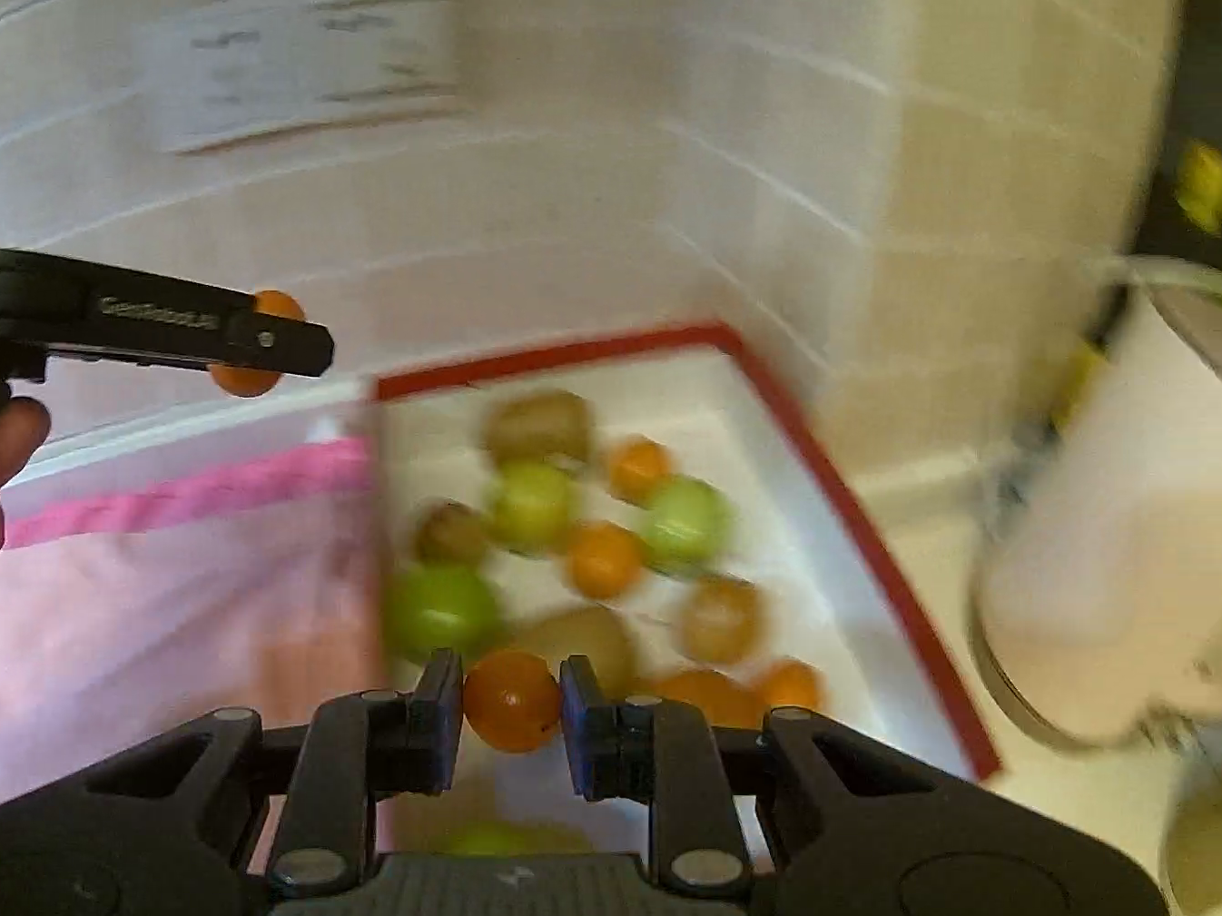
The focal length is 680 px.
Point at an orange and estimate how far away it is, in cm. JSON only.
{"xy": [511, 692], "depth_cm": 12.7}
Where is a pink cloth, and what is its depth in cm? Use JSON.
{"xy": [214, 589], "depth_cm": 35.8}
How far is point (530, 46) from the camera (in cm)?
33.4
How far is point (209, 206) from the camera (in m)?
0.351
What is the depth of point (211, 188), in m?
0.343
